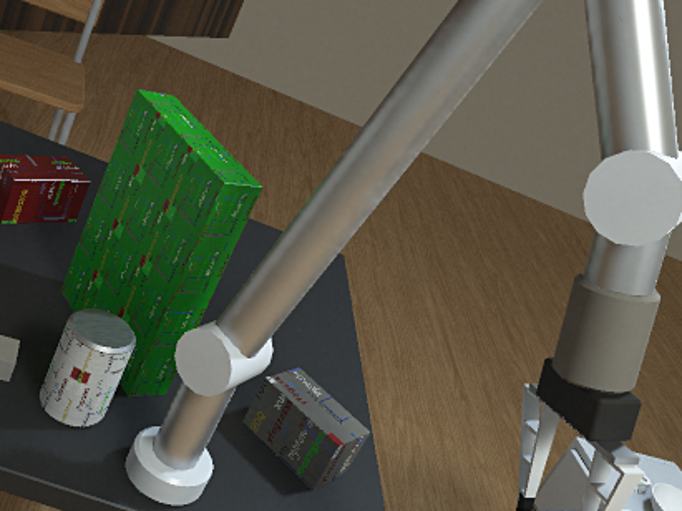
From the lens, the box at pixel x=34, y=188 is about 1254 mm away.
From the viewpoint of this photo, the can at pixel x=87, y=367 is 934 mm away.
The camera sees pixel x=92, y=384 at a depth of 945 mm.
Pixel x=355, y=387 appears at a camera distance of 1311 mm.
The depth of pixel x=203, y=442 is 934 mm.
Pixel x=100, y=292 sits 1108 mm from the camera.
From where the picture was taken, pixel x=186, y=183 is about 991 mm away.
